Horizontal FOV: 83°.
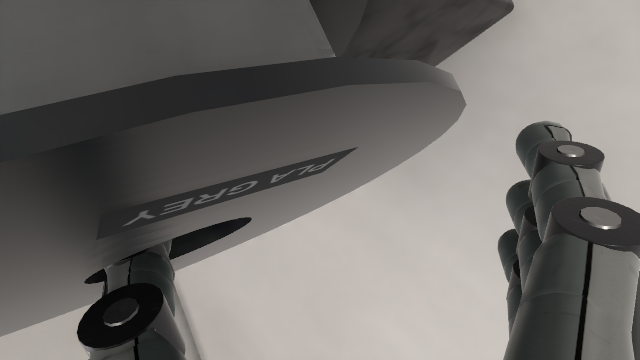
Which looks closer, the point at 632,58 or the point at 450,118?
the point at 450,118

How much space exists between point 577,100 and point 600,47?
37mm

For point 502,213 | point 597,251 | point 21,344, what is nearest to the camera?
point 597,251

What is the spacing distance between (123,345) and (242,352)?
2.355 feet

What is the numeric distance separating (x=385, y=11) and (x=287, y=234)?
1.359 ft

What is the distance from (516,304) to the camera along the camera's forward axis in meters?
0.100

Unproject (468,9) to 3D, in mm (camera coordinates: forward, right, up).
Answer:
(200, 81, 93)

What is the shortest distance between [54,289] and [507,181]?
0.317m

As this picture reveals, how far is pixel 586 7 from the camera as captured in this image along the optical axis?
254mm

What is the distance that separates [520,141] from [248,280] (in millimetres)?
601

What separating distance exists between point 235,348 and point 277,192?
2.405ft

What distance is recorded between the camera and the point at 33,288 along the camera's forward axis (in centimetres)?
8.4

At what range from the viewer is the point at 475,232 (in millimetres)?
341

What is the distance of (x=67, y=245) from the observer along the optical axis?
61 millimetres

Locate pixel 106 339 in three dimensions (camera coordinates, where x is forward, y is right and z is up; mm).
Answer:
(75, -44, -32)

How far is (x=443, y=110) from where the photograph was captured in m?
0.086

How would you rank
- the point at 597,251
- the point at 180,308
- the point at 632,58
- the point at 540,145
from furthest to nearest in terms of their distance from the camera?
the point at 180,308 > the point at 632,58 > the point at 540,145 > the point at 597,251

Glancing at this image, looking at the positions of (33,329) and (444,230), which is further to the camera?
(33,329)

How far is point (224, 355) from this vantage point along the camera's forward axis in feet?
2.540

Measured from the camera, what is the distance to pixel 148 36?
6.2 cm

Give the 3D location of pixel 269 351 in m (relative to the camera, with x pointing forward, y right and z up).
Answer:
(0.642, -0.089, -0.301)

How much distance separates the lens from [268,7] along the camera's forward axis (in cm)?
8.2

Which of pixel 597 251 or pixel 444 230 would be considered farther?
pixel 444 230
